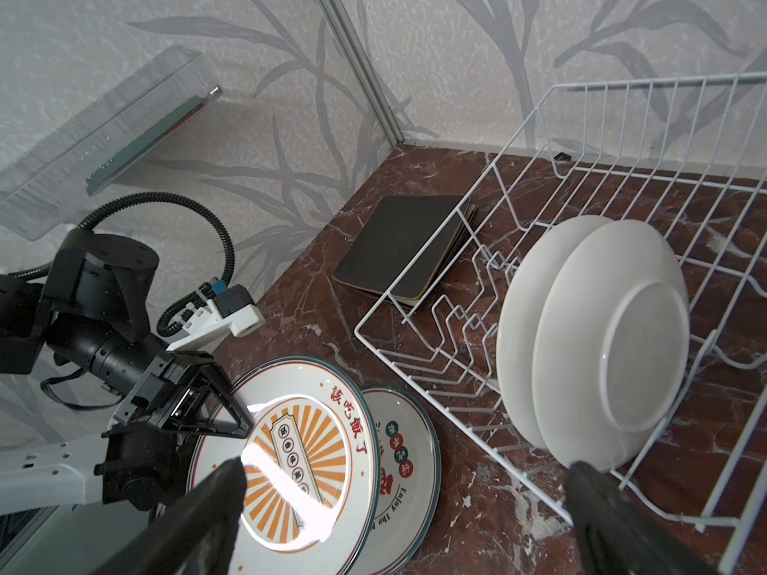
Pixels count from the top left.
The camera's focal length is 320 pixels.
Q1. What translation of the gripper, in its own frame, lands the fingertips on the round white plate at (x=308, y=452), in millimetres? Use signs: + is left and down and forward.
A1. (86, 186, 154)

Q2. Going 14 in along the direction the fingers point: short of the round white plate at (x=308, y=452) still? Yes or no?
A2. No

